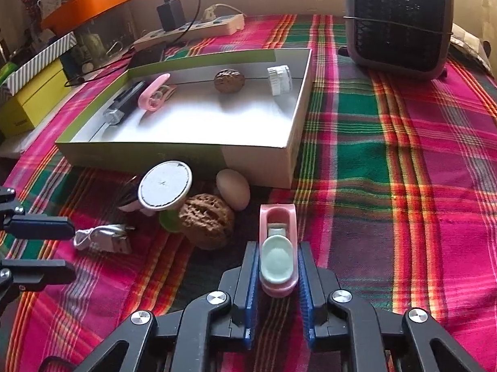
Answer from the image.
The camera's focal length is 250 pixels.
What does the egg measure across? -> 2.4 centimetres.
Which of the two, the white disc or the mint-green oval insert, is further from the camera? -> The white disc.
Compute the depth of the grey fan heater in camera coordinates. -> 18.4 centimetres.
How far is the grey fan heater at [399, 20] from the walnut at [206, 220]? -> 24.9 centimetres.
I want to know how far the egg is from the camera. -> 13.3 centimetres.
